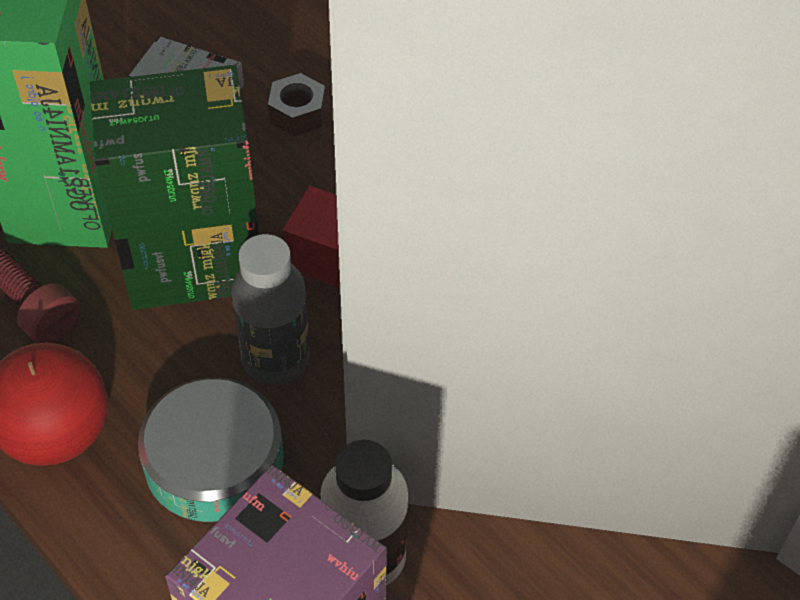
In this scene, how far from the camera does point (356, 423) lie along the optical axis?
0.772 metres

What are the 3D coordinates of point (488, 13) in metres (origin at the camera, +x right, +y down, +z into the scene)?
(0.033, -0.106, 0.515)

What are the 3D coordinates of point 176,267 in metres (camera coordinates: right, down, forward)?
(-0.144, -0.021, 0.893)

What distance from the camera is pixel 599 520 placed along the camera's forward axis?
0.824m

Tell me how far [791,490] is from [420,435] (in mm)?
206

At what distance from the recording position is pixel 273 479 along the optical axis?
62.8 centimetres

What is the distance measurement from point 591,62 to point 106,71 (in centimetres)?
60.5

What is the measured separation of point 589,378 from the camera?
2.305ft

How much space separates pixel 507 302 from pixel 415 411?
0.118m

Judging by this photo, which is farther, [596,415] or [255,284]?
[255,284]

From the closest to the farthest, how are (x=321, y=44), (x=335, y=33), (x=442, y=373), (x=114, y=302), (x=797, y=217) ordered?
(x=335, y=33), (x=797, y=217), (x=442, y=373), (x=114, y=302), (x=321, y=44)

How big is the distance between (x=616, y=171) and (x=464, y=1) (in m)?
0.107

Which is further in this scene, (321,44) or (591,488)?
(321,44)

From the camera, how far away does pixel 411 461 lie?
798 millimetres

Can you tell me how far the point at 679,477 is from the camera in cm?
77.0

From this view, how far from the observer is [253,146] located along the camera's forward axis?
1.008 meters

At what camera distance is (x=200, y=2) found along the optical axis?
109.5 centimetres
